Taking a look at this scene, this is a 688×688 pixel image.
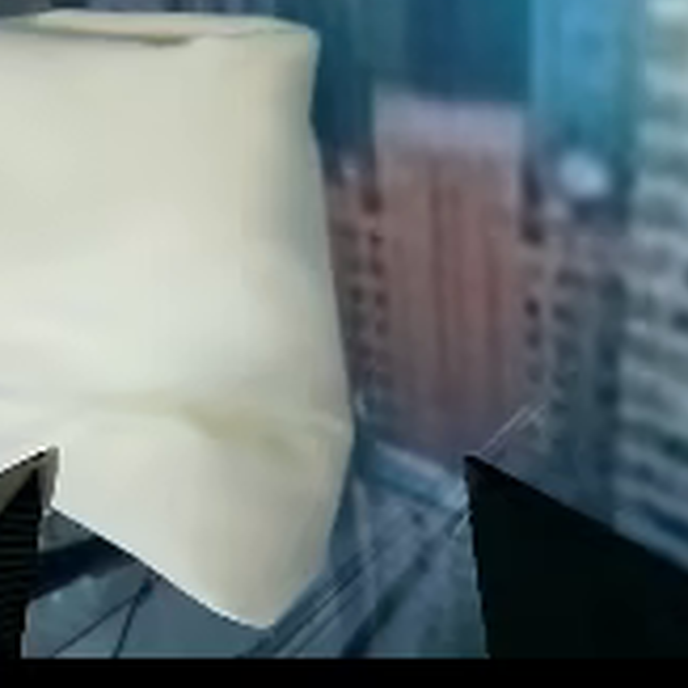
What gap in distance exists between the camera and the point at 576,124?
0.198 meters

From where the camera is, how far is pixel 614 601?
5.94 inches

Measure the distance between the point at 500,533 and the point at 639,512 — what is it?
0.063 metres

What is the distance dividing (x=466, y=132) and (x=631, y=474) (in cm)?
8.5

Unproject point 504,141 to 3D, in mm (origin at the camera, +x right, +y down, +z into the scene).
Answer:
(33, -43, 209)

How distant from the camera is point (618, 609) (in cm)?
14.8

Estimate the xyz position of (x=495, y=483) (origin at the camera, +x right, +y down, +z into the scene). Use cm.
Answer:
(3.0, 2.8, 19.7)

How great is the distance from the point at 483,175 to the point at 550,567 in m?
0.090

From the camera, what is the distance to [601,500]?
234 millimetres

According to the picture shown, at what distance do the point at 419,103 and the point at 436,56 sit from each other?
0.011m

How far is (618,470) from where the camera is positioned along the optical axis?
0.228 meters

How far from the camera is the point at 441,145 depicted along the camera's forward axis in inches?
8.57

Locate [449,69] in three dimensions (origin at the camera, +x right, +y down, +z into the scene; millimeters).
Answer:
(22, -58, 208)

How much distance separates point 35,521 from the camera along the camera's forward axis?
174 millimetres

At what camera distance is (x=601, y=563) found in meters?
0.164

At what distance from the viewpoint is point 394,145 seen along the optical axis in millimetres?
225

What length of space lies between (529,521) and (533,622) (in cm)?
2.0
